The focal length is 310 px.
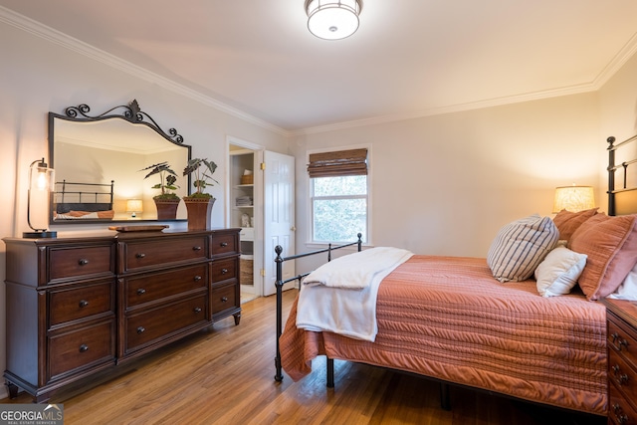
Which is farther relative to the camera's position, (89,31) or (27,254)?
(89,31)

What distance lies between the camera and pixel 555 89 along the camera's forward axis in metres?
3.19

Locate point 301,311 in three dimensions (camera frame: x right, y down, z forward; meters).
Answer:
(-0.11, 0.59, 1.86)

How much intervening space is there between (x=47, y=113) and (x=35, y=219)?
727mm

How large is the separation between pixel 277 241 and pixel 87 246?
2.53m

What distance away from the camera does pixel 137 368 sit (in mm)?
2254

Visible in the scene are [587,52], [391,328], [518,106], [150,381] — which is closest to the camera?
[391,328]

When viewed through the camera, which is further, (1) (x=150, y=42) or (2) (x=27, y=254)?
(1) (x=150, y=42)

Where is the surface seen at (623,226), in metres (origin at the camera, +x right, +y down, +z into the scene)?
(1.45, 0.07, 1.46)

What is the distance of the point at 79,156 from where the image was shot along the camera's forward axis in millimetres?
2287

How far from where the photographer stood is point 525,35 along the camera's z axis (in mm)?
2213

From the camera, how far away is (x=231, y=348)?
2.56 m

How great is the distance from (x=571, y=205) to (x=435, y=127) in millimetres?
1654

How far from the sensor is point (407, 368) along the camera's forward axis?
1652mm

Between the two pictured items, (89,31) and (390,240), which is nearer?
(89,31)

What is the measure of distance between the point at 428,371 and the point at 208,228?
2.18 meters

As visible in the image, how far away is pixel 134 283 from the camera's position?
215 cm

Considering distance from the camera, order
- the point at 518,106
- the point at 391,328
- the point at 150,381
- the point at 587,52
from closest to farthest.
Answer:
1. the point at 391,328
2. the point at 150,381
3. the point at 587,52
4. the point at 518,106

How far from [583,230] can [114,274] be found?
293 cm

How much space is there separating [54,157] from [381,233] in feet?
11.1

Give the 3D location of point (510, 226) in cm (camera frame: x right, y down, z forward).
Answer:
(132, 10, 212)

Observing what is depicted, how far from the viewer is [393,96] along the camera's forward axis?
3.38 meters

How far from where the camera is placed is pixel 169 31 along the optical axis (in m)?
2.14
